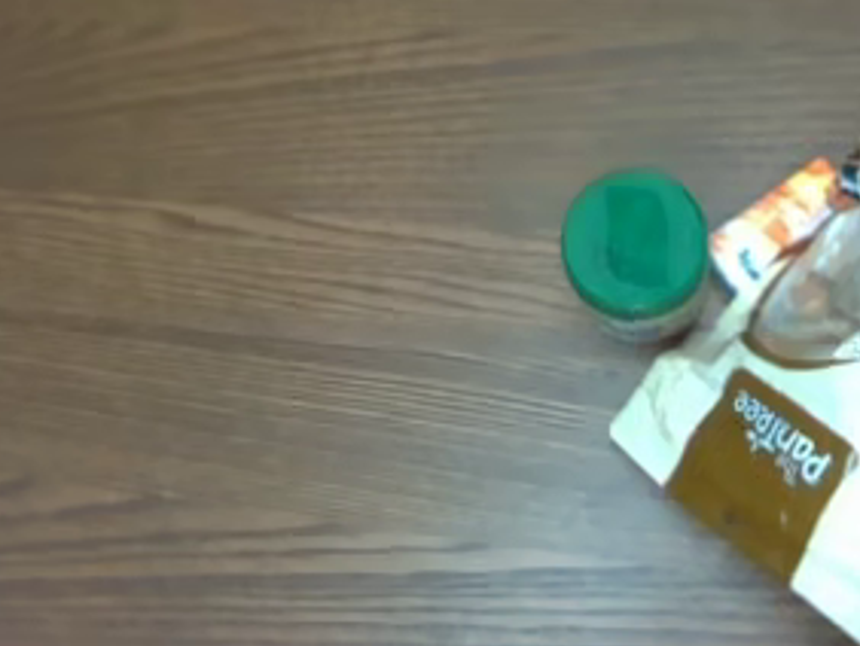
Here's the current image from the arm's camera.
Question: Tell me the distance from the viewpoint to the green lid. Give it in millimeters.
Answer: Depth: 441 mm.

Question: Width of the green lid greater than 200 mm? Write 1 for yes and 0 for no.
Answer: 0

